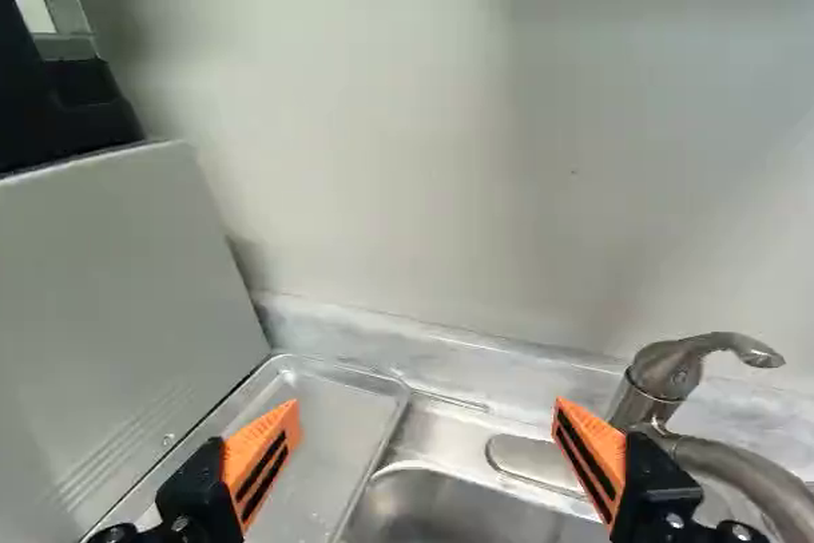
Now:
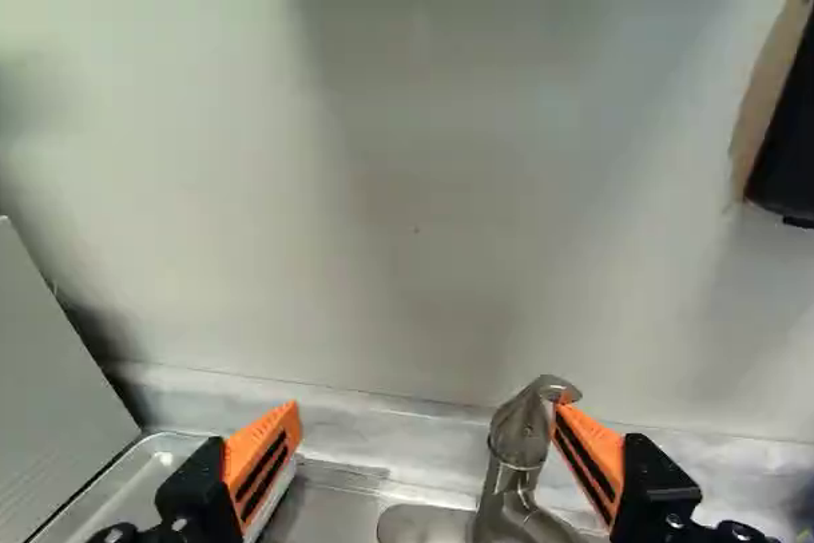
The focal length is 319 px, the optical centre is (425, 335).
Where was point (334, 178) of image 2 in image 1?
[496, 111]
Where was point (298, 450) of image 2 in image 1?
[405, 382]
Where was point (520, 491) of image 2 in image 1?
[655, 423]
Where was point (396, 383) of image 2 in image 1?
[508, 324]
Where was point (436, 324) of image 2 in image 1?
[565, 267]
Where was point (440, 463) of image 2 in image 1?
[539, 402]
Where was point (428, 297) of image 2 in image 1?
[564, 239]
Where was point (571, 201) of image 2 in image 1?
[746, 143]
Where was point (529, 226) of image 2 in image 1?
[694, 167]
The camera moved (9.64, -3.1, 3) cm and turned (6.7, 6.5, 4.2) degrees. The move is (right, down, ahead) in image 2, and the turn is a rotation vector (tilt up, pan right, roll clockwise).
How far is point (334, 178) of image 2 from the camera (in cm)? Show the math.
Same point in image 1: (496, 111)
Lens distortion: small
With the camera's turn undone = (496, 111) rotated by (-6.7, -6.5, -4.2) degrees = (441, 163)
Parallax in x = 441 - 334 = 107 px
Pixels from centre = 441 - 425 = 16 px
Depth = (focal length × move right - pixels from centre × move ahead) / parallax = (319 × 9.64 - 16 × 3) / 107 = (3075.16 - 48) / 107 = 3027.16 / 107 = 28.3 cm
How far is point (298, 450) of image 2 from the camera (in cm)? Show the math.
Same point in image 1: (405, 382)
Lens distortion: small
With the camera's turn undone = (405, 382) rotated by (-6.7, -6.5, -4.2) degrees = (372, 425)
Parallax in x = 372 - 298 = 74 px
Pixels from centre = 372 - 425 = -53 px
Depth = (focal length × move right - pixels from centre × move ahead) / parallax = (319 × 9.64 - (-53) × 3) / 74 = (3075.16 - (-159)) / 74 = 3234.16 / 74 = 43.7 cm
